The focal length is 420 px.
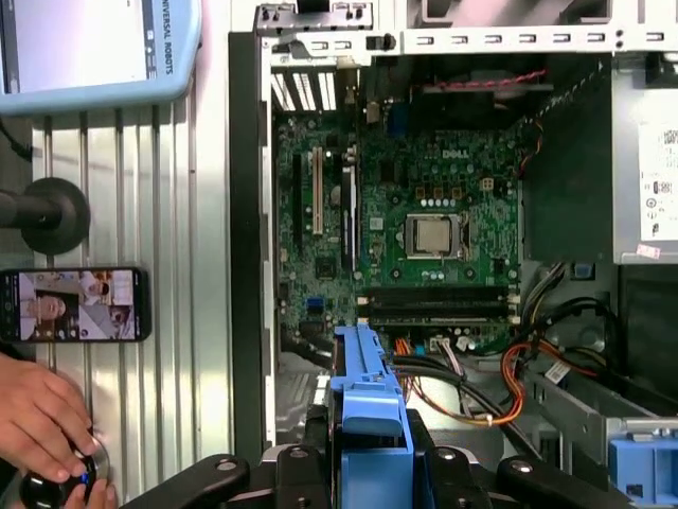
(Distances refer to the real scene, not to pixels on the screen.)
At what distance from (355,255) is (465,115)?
0.143 meters

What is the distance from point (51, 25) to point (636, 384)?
661 mm

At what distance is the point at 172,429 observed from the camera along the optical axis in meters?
0.451

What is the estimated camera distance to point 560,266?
0.408 meters

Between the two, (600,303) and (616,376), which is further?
(600,303)

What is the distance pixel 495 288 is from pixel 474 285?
2.1 centimetres

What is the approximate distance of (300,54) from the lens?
28.4 centimetres

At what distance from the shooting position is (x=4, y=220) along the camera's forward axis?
38.3 centimetres

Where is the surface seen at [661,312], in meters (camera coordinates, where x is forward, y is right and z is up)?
(0.371, 0.289, -0.047)

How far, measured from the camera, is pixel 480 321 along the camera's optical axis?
0.417 m

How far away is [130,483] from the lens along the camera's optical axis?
45.4 centimetres

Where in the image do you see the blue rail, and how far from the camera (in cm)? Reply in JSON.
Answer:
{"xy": [366, 387], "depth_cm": 13.9}

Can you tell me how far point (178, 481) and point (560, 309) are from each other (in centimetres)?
41.1

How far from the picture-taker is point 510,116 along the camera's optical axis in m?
0.337

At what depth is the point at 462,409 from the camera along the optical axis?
38.2cm

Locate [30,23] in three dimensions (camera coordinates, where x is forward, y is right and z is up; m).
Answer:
(0.420, -0.313, 0.239)

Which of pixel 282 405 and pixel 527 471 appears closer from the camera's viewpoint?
pixel 527 471

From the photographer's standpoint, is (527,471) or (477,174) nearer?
(527,471)

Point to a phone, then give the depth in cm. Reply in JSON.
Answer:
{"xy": [74, 303], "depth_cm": 44.0}
